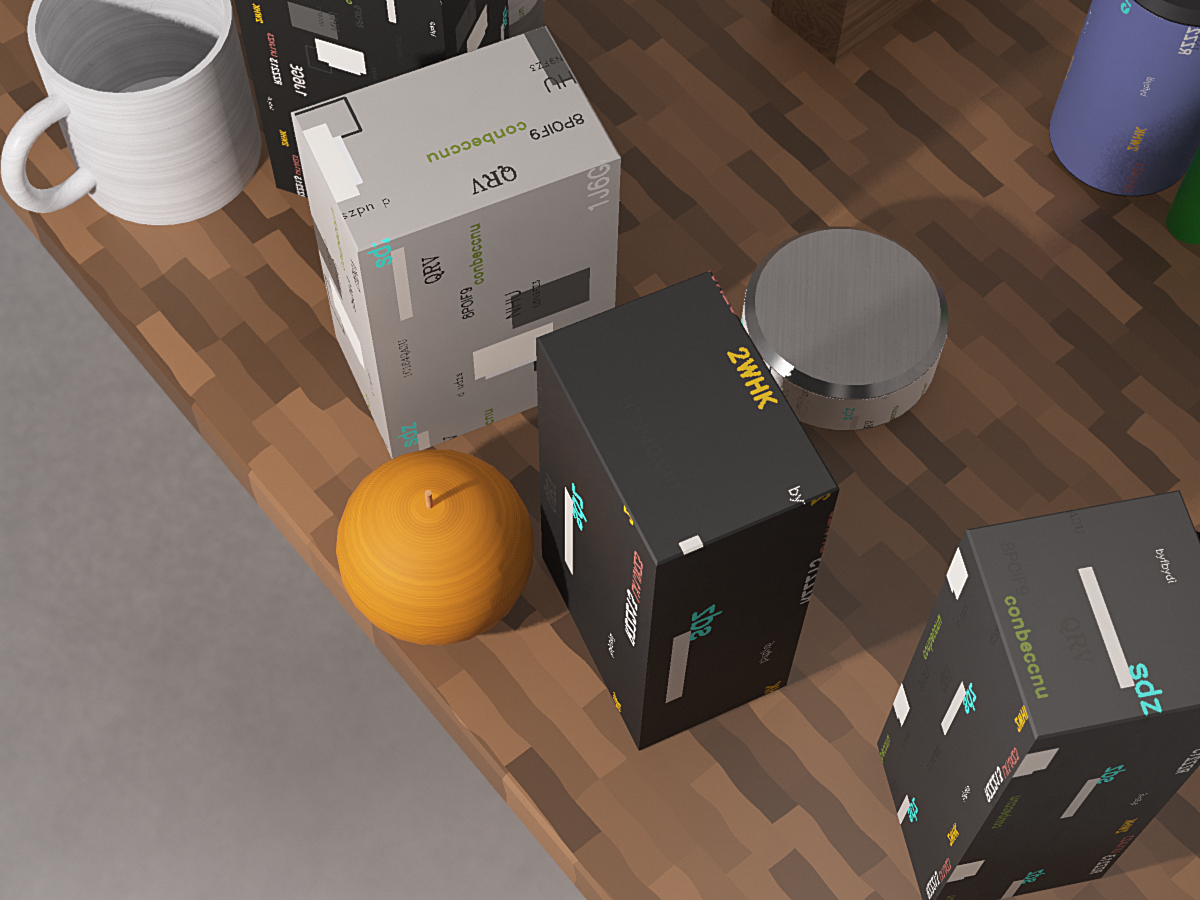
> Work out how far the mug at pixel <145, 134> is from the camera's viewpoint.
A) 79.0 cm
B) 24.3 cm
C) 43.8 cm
A)
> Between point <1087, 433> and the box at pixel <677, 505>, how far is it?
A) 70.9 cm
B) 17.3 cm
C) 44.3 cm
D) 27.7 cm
D)
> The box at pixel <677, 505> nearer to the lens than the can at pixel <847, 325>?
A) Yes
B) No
A)
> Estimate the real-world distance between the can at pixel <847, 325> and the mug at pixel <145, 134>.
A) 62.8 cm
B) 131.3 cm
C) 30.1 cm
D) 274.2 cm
C)
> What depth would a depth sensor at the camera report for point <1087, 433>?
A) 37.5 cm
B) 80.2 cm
B)
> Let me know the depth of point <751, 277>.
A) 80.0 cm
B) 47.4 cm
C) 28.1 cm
A)
